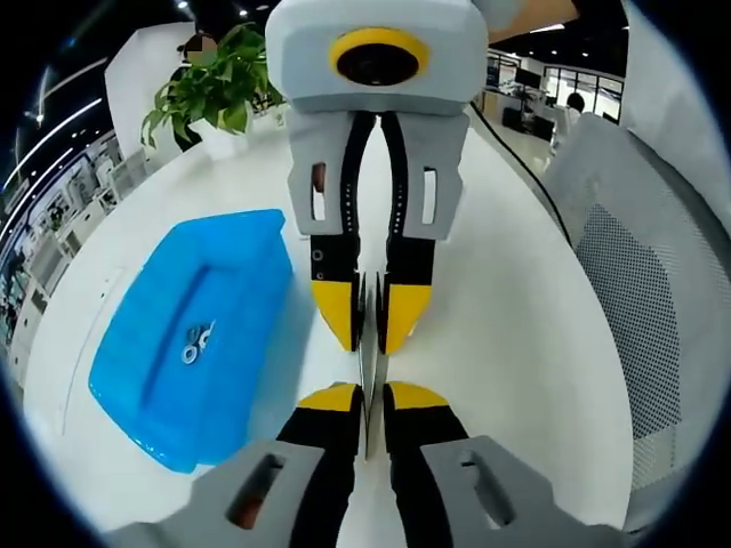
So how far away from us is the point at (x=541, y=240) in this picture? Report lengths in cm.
Close to 20 cm.
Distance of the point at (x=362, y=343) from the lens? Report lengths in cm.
I'd estimate 14 cm.
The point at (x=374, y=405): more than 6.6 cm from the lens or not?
Yes.
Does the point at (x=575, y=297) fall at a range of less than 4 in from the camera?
No.
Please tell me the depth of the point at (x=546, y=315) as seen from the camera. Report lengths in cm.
Its depth is about 14 cm.
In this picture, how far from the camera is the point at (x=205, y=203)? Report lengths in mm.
Around 302 mm.
